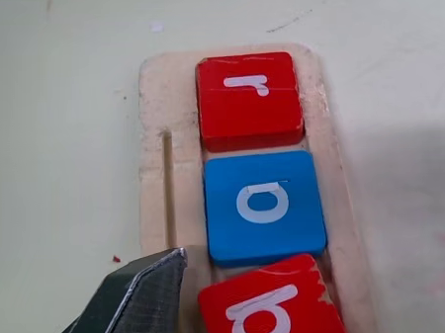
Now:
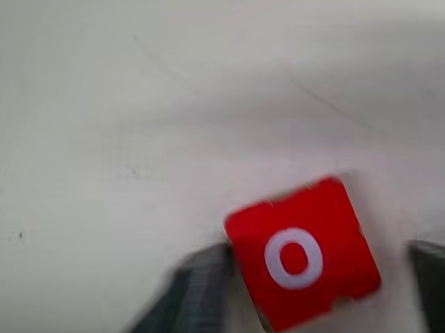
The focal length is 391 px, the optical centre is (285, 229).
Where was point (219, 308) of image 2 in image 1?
on the gripper
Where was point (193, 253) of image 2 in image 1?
moved
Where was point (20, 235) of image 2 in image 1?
out of view
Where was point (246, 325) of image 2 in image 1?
moved
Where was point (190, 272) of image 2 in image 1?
on the gripper
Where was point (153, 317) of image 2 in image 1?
on the gripper
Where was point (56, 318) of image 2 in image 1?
out of view
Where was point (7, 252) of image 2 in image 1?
out of view
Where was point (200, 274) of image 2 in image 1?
on the gripper
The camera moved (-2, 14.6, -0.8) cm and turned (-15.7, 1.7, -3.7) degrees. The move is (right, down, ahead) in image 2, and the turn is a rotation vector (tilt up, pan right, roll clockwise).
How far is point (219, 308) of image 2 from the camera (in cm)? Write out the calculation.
Same point in image 1: it moves with the camera, so can't triangulate
Depth ≈ 8.7 cm
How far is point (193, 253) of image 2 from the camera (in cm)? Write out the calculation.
Same point in image 1: it moved, so can't triangulate
Depth ≈ 9.6 cm
